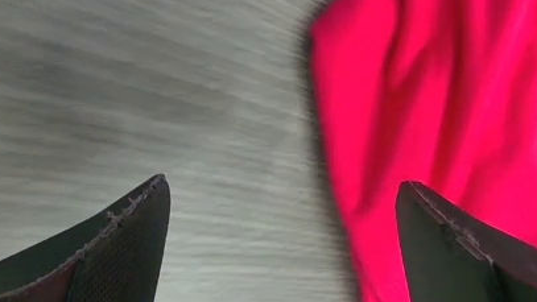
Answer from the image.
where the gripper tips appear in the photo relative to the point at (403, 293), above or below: above
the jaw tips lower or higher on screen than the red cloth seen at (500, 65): lower
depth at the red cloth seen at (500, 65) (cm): 20.1
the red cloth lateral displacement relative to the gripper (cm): right: 8.3
